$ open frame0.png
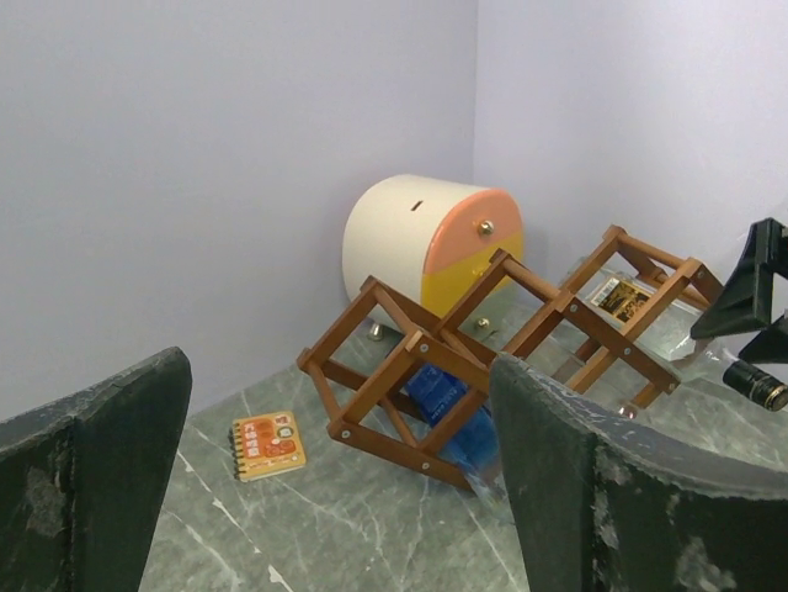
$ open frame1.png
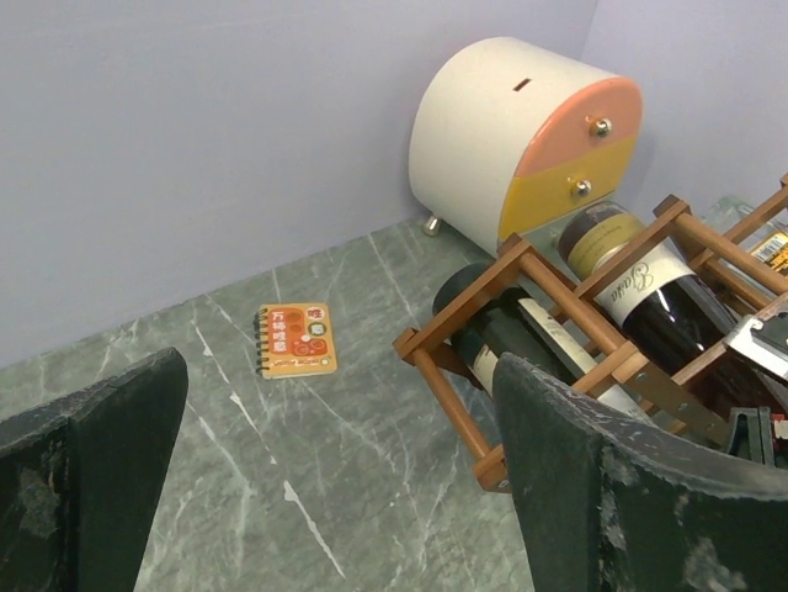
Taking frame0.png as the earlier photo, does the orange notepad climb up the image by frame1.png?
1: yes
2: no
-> 1
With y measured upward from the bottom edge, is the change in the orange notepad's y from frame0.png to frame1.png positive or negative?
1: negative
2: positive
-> 2
